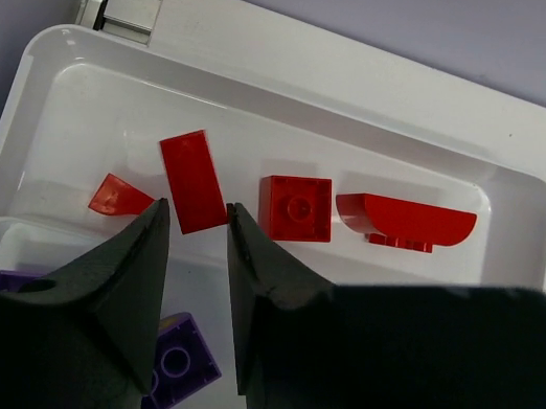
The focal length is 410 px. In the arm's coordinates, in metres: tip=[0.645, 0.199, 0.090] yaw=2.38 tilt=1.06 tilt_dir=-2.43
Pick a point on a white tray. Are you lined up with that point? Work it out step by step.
White tray: at (47, 48)
Spot straight below the gripper: (182, 215)
Gap right in the picture ≈ -0.066 m
Gap up in the picture ≈ 0.074 m
Picture right, in the arm's axes = (cos(yaw), sin(yaw)) = (cos(2.38), sin(2.38)) = (-0.724, 0.690)
Picture up, in the arm's axes = (-sin(yaw), cos(yaw)) = (-0.690, -0.724)
Move = gap right × picture right + gap up × picture up = -0.066 × (-0.724, 0.690) + 0.074 × (-0.690, -0.724) = (-0.003, -0.099) m
Goal = tip + move = (0.645, 0.199) + (-0.003, -0.099) = (0.642, 0.100) m
Distance to move = √((-0.003)² + (-0.099)²) = 0.099 m
Lined up (within 0.02 m)? 0.099 ≥ 0.02, so no
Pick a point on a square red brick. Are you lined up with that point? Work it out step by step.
Square red brick: at (298, 208)
Spot straight below the gripper: (182, 215)
Gap right in the picture ≈ 0.056 m
Gap up in the picture ≈ 0.004 m
Picture right, in the arm's axes = (cos(yaw), sin(yaw)) = (cos(2.38), sin(2.38)) = (-0.724, 0.690)
Picture up, in the arm's axes = (-sin(yaw), cos(yaw)) = (-0.690, -0.724)
Move = gap right × picture right + gap up × picture up = 0.056 × (-0.724, 0.690) + 0.004 × (-0.690, -0.724) = (-0.043, 0.036) m
Goal = tip + move = (0.645, 0.199) + (-0.043, 0.036) = (0.602, 0.235) m
Distance to move = √((-0.043)² + 0.036²) = 0.056 m
Lined up (within 0.02 m)? 0.056 ≥ 0.02, so no
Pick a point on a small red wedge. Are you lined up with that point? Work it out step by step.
Small red wedge: at (118, 195)
Spot straight below the gripper: (182, 215)
Gap right in the picture ≈ -0.033 m
Gap up in the picture ≈ 0.010 m
Picture right, in the arm's axes = (cos(yaw), sin(yaw)) = (cos(2.38), sin(2.38)) = (-0.724, 0.690)
Picture up, in the arm's axes = (-sin(yaw), cos(yaw)) = (-0.690, -0.724)
Move = gap right × picture right + gap up × picture up = -0.033 × (-0.724, 0.690) + 0.010 × (-0.690, -0.724) = (0.017, -0.030) m
Goal = tip + move = (0.645, 0.199) + (0.017, -0.030) = (0.662, 0.169) m
Distance to move = √(0.017² + (-0.030)²) = 0.034 m
Lined up (within 0.02 m)? 0.034 ≥ 0.02, so no
